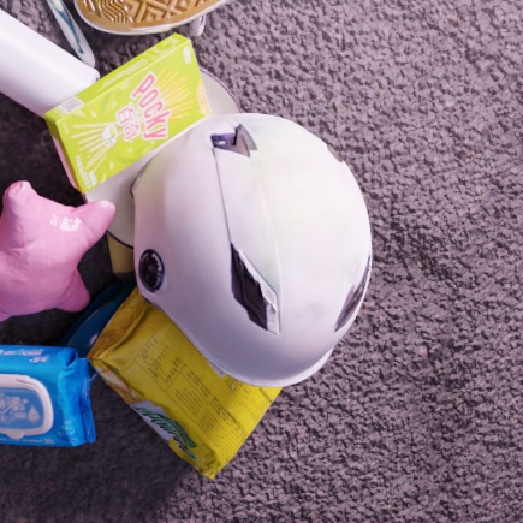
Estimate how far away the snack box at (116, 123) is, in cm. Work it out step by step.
Endpoints: (60, 157), (200, 70)
Physical span ≈ 15.4 cm
Span in pixels = √((200 − 60)² + (157 − 70)²) = 165 px
Focal length ≈ 1100 px
Distance = focal length × physical span / span in pixels = 1100 × 15.4 / 165 = 102.7 cm
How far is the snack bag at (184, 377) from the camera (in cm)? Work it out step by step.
Endpoints: (102, 330), (249, 436)
Physical span ≈ 18.5 cm
Span in pixels = √((249 − 102)² + (436 − 330)²) = 181 px
Distance = focal length × physical span / span in pixels = 1100 × 18.5 / 181 = 112.4 cm
